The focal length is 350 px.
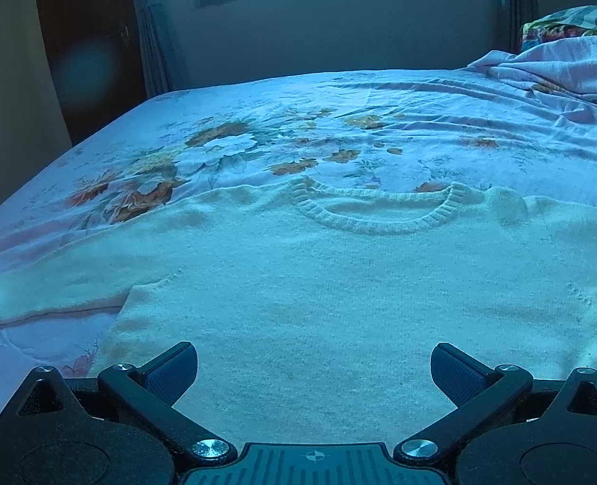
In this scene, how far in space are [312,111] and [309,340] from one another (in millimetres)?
536

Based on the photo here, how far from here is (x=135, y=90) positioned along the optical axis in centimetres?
187.4

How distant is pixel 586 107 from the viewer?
50.9 cm

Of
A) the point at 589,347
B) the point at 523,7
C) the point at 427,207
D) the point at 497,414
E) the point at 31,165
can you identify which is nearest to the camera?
the point at 497,414

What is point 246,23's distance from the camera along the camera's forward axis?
1.610m

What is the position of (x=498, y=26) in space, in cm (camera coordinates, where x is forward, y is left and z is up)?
(134.2, -98.5, 111.4)

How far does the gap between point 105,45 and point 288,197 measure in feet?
7.237

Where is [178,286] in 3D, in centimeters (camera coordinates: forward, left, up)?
(27.0, 9.5, -3.4)

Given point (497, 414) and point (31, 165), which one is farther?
point (31, 165)

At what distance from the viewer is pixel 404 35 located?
150.0 cm

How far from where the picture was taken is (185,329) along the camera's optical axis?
8.99 inches

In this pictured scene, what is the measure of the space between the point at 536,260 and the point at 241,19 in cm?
188.0

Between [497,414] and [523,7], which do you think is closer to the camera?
[497,414]

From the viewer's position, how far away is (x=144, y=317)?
0.793 feet

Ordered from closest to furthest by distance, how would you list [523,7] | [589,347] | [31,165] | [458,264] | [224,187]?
[589,347], [458,264], [224,187], [523,7], [31,165]

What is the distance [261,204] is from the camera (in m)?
0.358

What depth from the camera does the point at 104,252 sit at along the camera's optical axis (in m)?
0.355

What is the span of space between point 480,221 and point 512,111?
0.426 metres

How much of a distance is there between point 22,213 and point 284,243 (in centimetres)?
56.0

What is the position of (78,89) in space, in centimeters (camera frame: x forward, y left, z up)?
(196.0, 153.3, 107.7)

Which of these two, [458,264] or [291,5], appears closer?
[458,264]

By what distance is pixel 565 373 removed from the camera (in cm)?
15.8

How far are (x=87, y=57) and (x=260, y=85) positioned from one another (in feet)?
5.521
